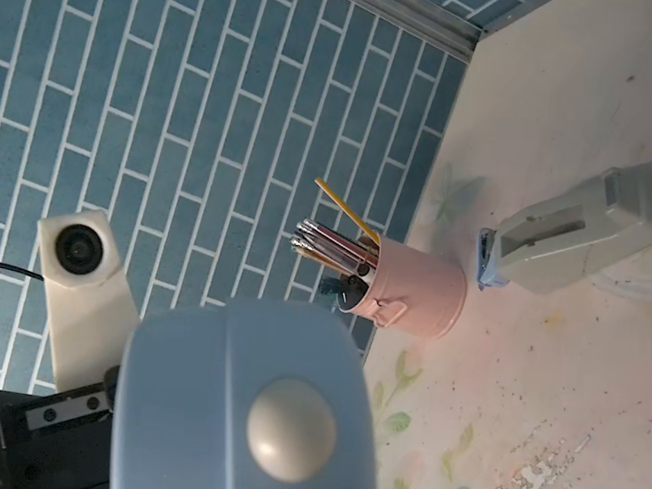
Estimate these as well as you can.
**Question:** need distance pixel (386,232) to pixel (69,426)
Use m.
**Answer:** 0.640

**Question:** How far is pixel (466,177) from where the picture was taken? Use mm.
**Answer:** 655

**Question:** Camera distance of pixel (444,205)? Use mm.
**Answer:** 674

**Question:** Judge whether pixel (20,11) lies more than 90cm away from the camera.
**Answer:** no

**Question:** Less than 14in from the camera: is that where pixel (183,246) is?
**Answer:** no

